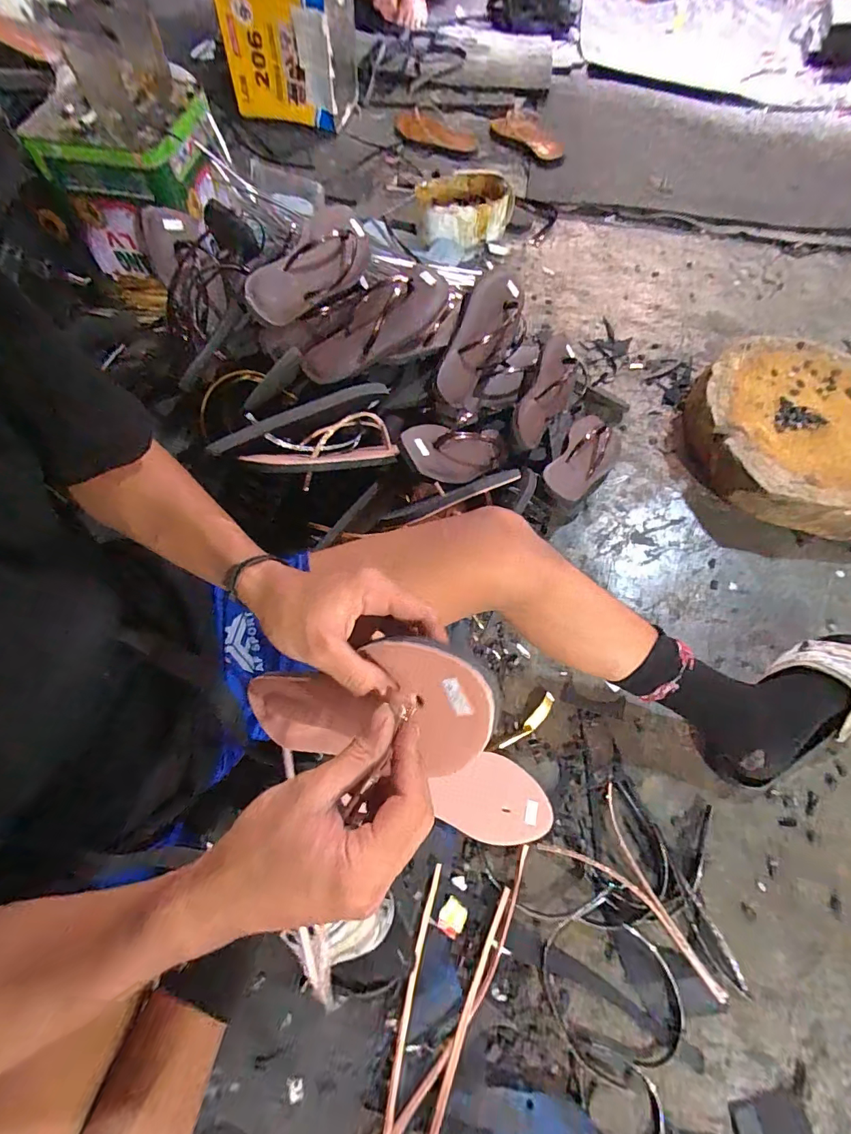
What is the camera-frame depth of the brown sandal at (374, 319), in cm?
60.7
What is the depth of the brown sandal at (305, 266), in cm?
61.4
